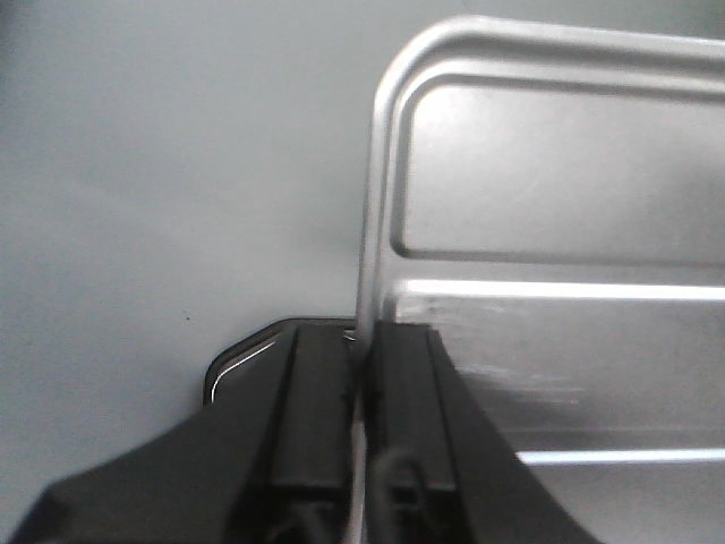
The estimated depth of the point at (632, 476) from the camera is 14.7 centimeters.
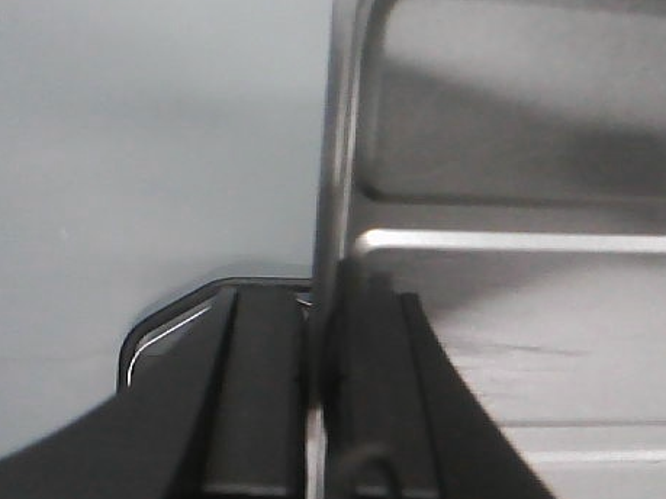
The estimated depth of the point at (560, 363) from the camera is 16.9 centimeters.
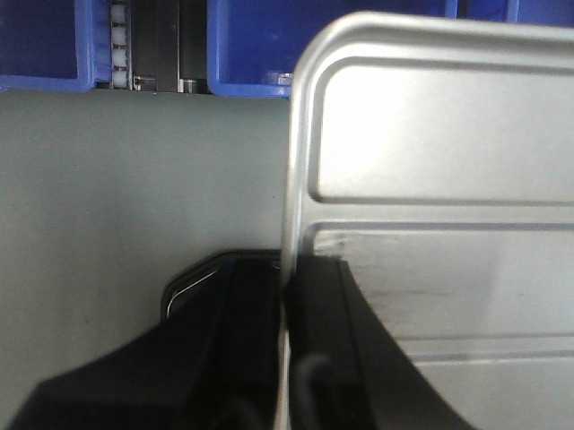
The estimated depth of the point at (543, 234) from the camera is 14.8 centimeters.
